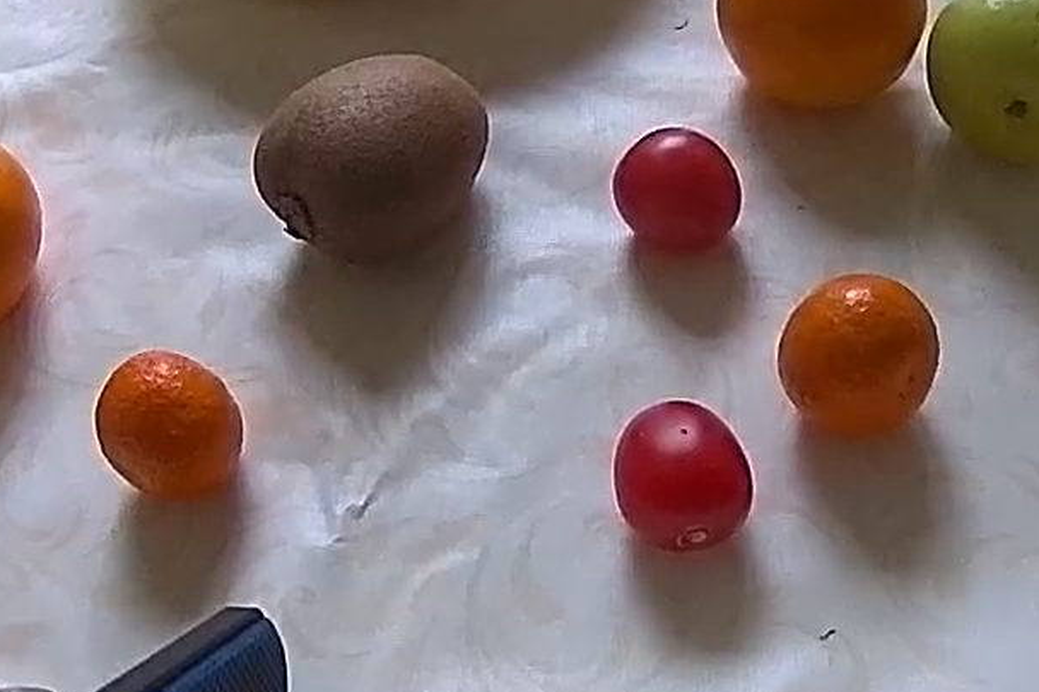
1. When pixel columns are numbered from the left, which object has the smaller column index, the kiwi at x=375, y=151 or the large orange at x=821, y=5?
the kiwi
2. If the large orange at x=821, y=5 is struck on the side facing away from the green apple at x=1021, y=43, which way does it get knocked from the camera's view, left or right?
right
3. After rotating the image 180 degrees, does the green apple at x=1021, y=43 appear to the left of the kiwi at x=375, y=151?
yes
